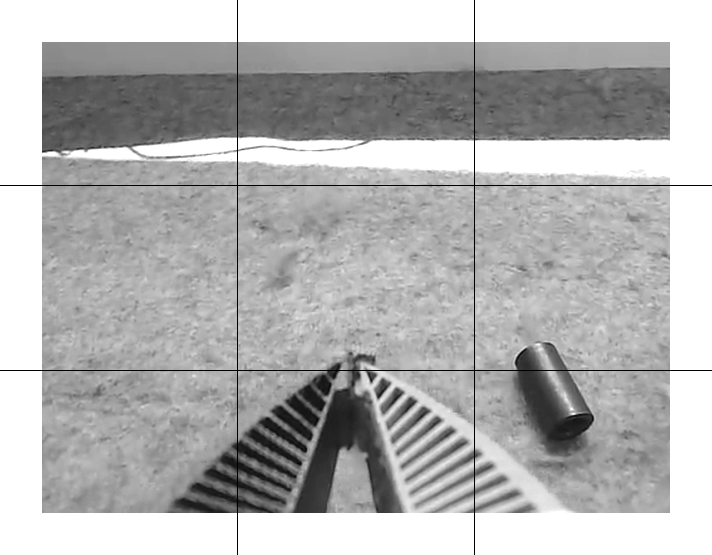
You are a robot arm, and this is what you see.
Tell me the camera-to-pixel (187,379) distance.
0.247 m.

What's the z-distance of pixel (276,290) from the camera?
0.281 m.

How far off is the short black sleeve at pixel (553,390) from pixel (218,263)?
0.177 m.

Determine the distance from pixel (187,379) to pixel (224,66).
0.299 m.

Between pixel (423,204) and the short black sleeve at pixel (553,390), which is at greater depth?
Pixel (423,204).

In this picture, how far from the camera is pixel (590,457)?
0.206 m.

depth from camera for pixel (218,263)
0.298 m.

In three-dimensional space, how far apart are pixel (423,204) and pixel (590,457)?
0.164 m.

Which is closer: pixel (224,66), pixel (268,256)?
Pixel (268,256).

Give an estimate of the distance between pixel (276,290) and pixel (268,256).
0.026 m.

